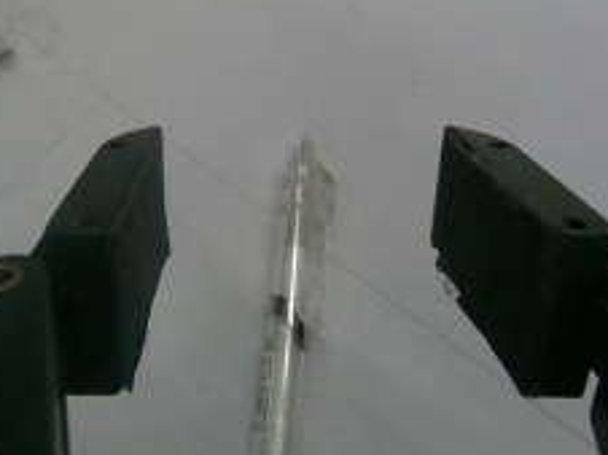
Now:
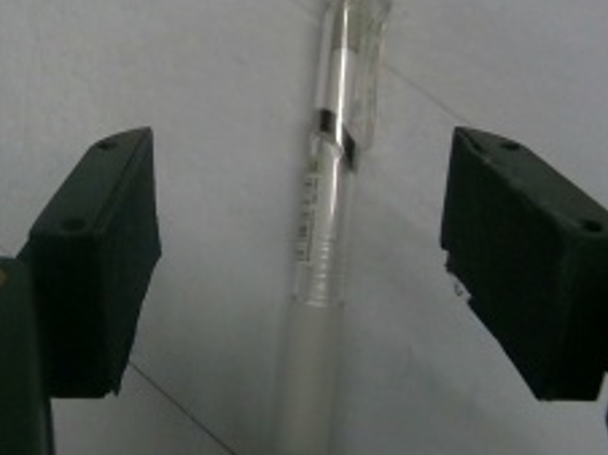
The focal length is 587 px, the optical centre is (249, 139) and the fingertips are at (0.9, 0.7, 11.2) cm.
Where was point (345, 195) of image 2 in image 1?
[297, 371]
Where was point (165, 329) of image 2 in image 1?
out of view
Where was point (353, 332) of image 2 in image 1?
out of view
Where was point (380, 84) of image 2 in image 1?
[326, 275]
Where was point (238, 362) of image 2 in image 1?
out of view
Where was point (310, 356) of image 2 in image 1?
out of view
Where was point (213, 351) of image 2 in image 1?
out of view
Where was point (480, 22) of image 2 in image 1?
[409, 223]
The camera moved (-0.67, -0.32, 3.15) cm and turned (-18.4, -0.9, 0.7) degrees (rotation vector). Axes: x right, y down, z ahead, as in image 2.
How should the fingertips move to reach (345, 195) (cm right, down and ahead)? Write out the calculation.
Same point in image 1: (297, 371)
Lens distortion: small
With the camera's turn undone = (297, 371) rotated by (18.4, 0.9, -0.7) degrees = (304, 171)
Parallax in x = 304 - 345 = -41 px
Pixels from centre = 304 - 249 = 55 px
Depth = (focal length * move right - pixels from centre * move ahead) / parallax = (587 * (-0.67) - 55 * 3.15) / (-41) = (-393.29 - 173.25) / (-41) = -566.54 / (-41) = 13.8 cm
Right of the camera = (x - centre x) * depth / focal length = (345 - 249) * 13.8 / 587 = 2.3 cm
Down from the camera = (y - centre y) * depth / focal length = (195 - 139) * 13.8 / 587 = 1.3 cm
Offset = (right, down, depth) - fingertips = (2.3, 1.3, 13.8) - (0.9, 0.7, 11.2) = (1.4, 0.6, 2.6) cm
Between the fingers? no
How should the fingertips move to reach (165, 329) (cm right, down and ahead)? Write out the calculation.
Same point in image 1: out of view, so can't triangulate
Depth ~ 13.7 cm
Right of the camera = (x - centre x) * depth / focal length = (165 - 249) * 13.7 / 587 = -2.0 cm
Down from the camera = (y - centre y) * depth / focal length = (329 - 139) * 13.7 / 587 = 4.4 cm
Offset = (right, down, depth) - fingertips = (-2.0, 4.4, 13.7) - (0.9, 0.7, 11.2) = (-2.9, 3.7, 2.5) cm
Between the fingers? no
